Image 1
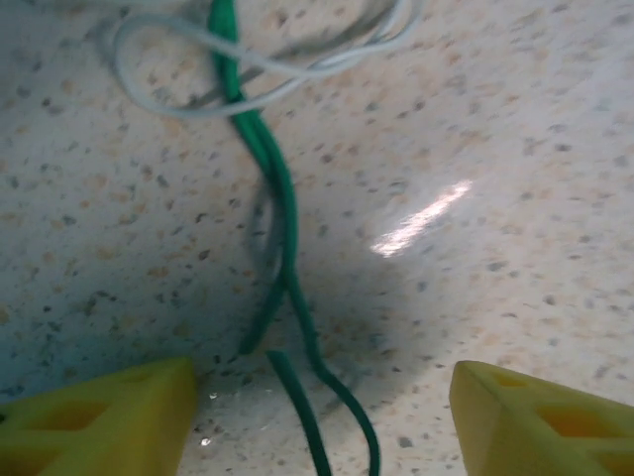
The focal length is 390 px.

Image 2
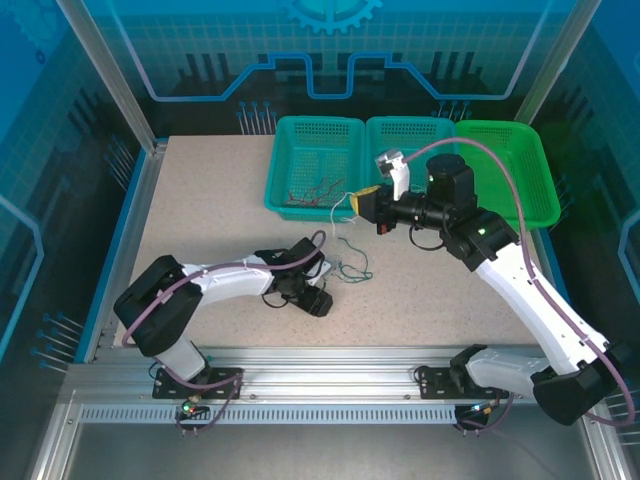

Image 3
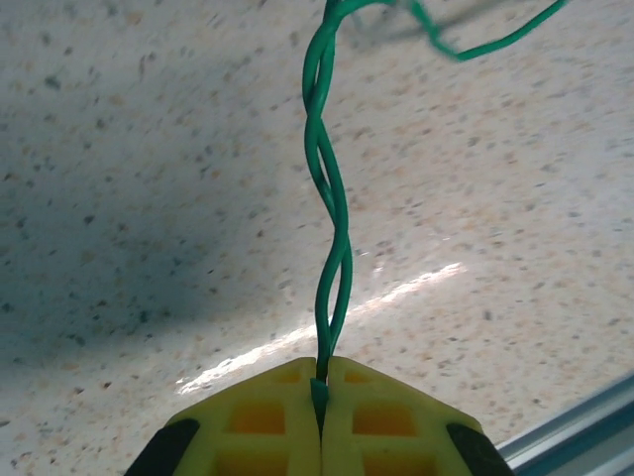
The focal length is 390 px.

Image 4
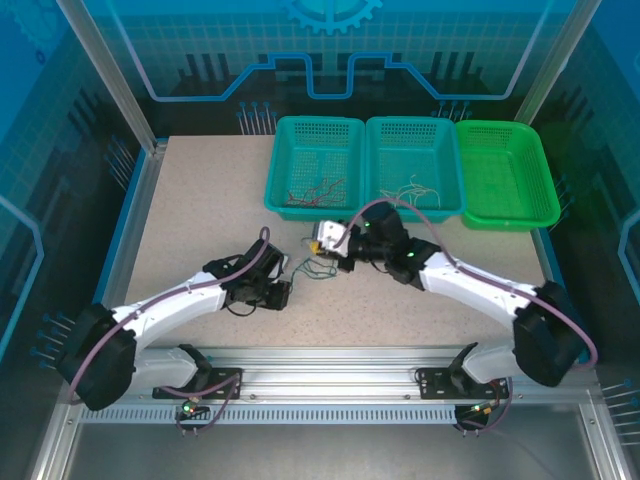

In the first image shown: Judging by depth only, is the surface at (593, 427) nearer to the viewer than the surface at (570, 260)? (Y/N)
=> Y
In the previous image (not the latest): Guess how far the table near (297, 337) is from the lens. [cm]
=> 14.1 cm
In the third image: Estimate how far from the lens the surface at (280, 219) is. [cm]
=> 13.3 cm
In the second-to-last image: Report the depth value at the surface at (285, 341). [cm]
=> 14.0 cm
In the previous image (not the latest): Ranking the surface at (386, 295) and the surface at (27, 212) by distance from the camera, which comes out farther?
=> the surface at (386, 295)
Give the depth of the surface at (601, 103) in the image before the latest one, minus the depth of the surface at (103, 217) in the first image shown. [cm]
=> 8.0 cm
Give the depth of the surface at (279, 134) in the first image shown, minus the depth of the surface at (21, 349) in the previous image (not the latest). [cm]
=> -2.8 cm
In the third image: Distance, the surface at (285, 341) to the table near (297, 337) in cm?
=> 0.5 cm
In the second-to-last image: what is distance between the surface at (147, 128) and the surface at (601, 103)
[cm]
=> 18.0 cm
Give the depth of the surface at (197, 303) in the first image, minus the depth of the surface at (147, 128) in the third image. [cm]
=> -2.6 cm
